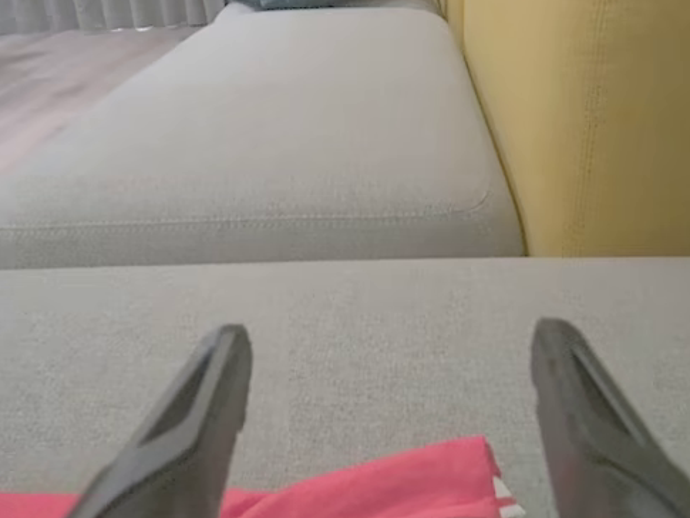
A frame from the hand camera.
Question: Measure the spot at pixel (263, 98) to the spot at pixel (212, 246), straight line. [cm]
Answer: 29.2 centimetres

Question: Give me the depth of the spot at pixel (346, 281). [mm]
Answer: 442 millimetres

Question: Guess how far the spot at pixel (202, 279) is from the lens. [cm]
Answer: 46.6 centimetres

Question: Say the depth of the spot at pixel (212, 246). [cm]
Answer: 65.2 centimetres

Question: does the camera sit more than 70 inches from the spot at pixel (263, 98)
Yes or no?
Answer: No

